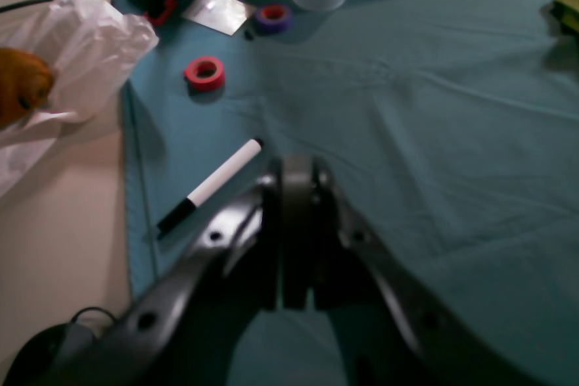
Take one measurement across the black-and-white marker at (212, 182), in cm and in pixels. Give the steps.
True size ≈ 14.3 cm
Edge pixels: (160, 231), (259, 141)
Apparent size = √((259 - 160)² + (231 - 141)²) = 134 px
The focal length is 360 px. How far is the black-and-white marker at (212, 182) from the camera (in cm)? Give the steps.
Depth = focal length × true size / apparent size = 360 × 14.3 / 134 = 38.4 cm
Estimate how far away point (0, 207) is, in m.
0.373
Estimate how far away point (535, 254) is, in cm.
33.6
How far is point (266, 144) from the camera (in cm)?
40.8
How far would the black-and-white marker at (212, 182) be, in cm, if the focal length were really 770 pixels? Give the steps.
Depth = focal length × true size / apparent size = 770 × 14.3 / 134 = 82.2 cm
